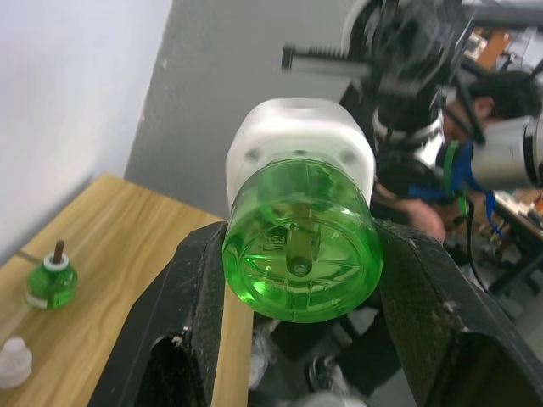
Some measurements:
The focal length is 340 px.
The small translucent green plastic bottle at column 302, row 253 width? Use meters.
0.039 meters.
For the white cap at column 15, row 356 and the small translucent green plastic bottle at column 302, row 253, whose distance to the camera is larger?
The white cap.
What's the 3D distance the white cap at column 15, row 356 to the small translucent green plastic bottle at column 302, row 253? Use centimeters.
30.0 centimeters.
